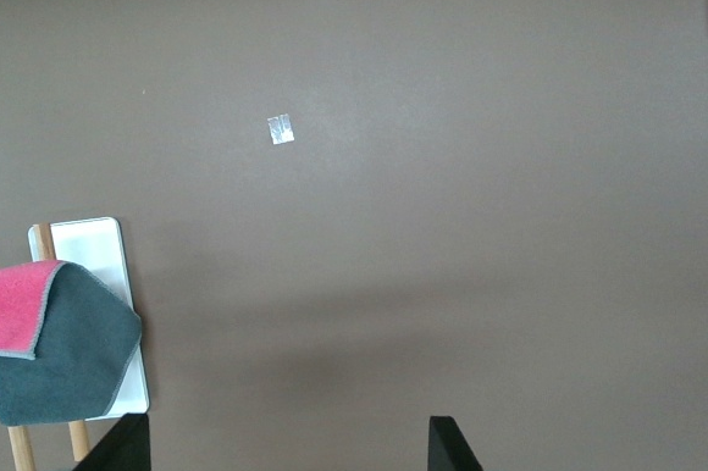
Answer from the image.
[request] Project the fingertip-to-pink fabric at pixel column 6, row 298 vector onto the approach axis: how long is it in centimeters?
[reply] 25.9
[request] Do I correct left or right to get aligned with the pink fabric?
[reply] left
